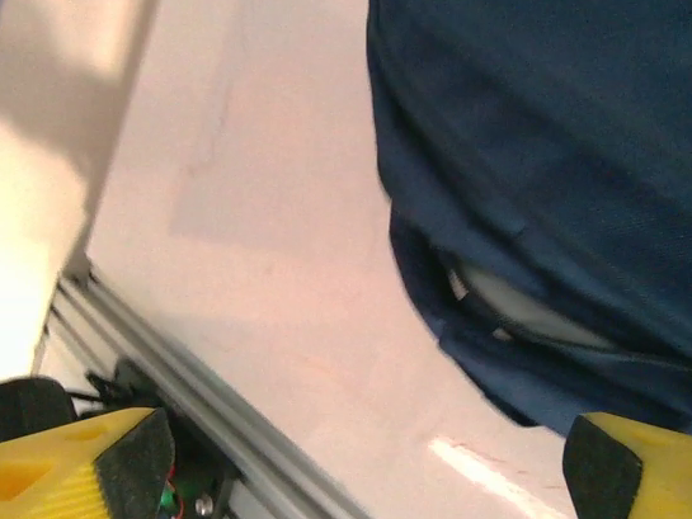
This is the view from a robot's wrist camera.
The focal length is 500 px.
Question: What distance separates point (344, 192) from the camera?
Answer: about 33.7 centimeters

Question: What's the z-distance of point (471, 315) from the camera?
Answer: about 21.6 centimeters

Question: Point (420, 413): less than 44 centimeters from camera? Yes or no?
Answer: yes

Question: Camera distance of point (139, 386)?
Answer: about 46.9 centimeters

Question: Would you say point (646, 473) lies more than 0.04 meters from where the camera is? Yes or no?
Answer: yes

